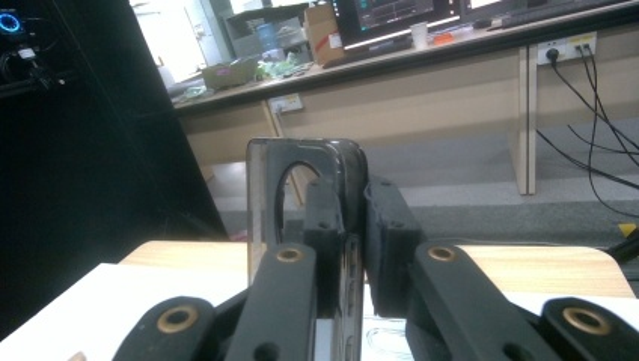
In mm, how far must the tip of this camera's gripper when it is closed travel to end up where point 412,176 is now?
1926

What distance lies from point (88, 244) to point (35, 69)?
675 millimetres

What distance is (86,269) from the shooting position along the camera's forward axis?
1296 mm

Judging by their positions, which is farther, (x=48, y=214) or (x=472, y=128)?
(x=472, y=128)

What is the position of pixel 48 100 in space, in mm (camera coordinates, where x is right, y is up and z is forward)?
(-1012, 308, 1218)

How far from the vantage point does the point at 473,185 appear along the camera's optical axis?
1.700 m

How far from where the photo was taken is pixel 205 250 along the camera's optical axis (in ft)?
1.987

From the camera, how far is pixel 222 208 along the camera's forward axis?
223.0cm

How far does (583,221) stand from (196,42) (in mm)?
2872

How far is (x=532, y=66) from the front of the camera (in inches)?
49.67

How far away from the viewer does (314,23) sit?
67.34 inches

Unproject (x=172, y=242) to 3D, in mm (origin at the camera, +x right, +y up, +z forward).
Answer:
(-297, -125, 664)

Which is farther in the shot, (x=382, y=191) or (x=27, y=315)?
(x=27, y=315)

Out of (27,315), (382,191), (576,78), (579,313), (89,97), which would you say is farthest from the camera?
(89,97)

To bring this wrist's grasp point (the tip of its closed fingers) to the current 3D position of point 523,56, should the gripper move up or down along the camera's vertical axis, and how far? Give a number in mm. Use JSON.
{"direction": "up", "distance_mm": 493}

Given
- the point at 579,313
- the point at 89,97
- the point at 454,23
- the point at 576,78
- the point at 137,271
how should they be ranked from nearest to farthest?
the point at 579,313 < the point at 137,271 < the point at 576,78 < the point at 89,97 < the point at 454,23

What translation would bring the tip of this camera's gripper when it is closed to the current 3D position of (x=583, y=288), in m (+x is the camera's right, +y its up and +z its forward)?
(0.265, -0.102, 0.223)

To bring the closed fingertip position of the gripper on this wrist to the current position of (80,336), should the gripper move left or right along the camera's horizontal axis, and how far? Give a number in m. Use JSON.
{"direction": "left", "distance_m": 0.343}

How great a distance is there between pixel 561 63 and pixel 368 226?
4.982ft

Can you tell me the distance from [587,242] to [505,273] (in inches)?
48.61

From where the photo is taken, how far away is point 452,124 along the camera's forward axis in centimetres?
149.3

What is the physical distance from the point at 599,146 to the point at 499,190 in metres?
0.483

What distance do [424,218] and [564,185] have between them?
0.631 m

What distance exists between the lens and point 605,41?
115.4 centimetres

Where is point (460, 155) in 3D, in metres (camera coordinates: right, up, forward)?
(0.886, 0.164, 2.037)

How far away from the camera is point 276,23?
8.030 ft
